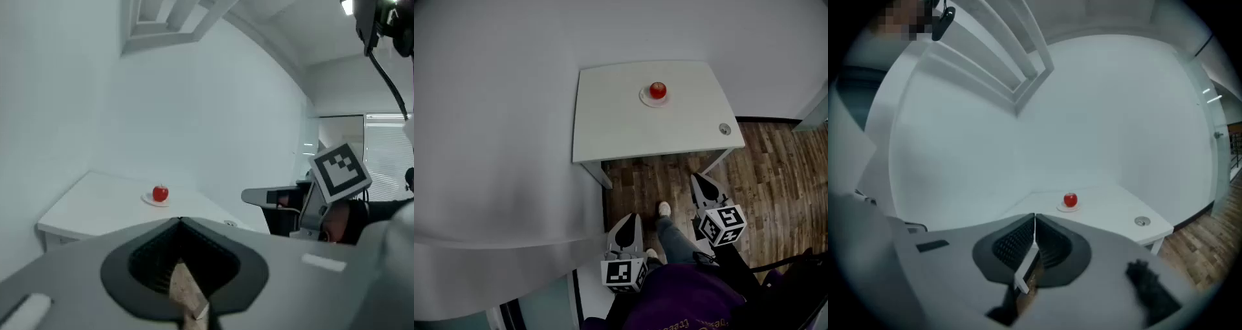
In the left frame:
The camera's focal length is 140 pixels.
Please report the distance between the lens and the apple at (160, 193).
approximately 64.9 cm

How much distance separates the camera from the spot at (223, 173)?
approximately 121.7 cm

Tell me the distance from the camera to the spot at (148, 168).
approximately 86.9 cm

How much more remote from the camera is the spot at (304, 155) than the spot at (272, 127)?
approximately 56.4 cm

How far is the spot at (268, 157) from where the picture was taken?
approximately 156.2 cm

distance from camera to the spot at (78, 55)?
approximately 23.4 cm

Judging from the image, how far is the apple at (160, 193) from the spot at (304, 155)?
approximately 237.4 cm

